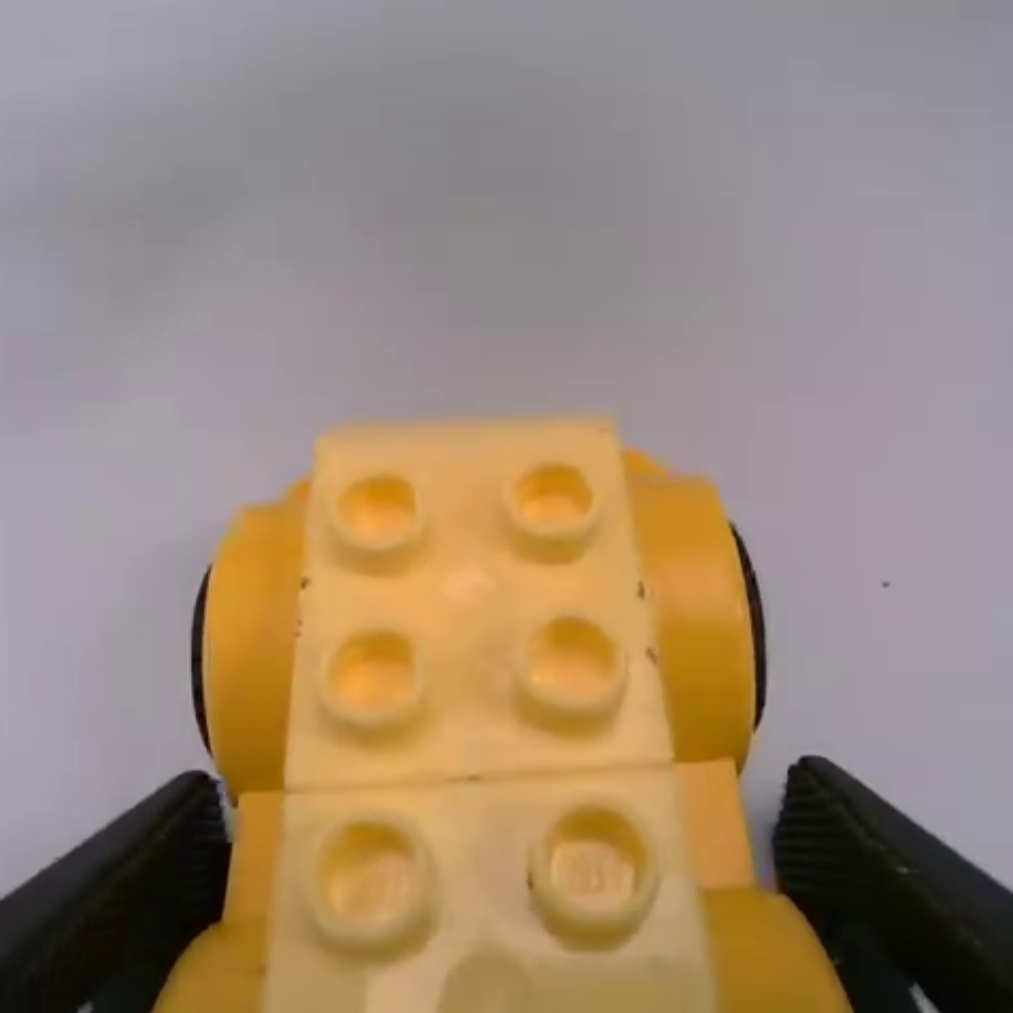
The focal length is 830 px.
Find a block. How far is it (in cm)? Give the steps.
Pixel: (477, 630)
Edges: (301, 611), (642, 589)
Size in the image = sqrt((642 - 301)^2 + (611 - 589)^2) = 342 px
True size: about 3.1 cm
Depth = focal length * true size / size in the image = 830 * 3.1 / 342 = 7.5 cm
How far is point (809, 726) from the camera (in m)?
0.109
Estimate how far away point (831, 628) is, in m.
0.117
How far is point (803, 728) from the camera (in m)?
0.109
